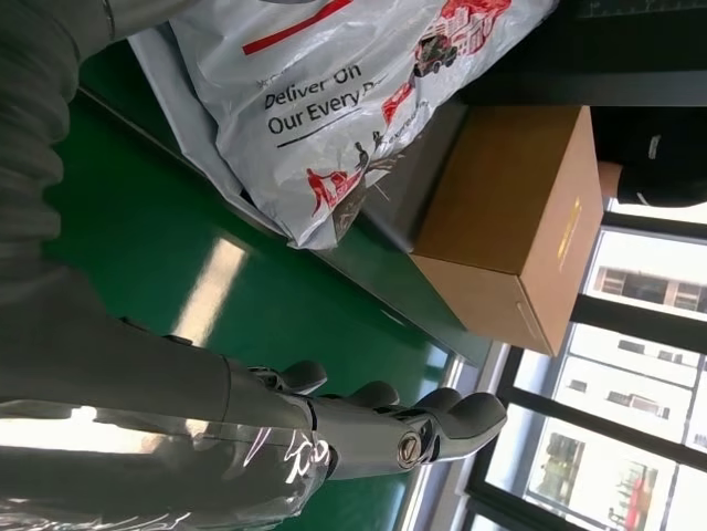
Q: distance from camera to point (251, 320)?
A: 36.6 centimeters
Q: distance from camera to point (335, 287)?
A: 43.2 centimeters
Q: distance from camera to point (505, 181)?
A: 43.3 centimeters
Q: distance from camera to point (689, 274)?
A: 252.6 centimeters
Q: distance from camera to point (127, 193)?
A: 27.7 centimeters
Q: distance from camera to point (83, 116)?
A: 25.1 centimeters
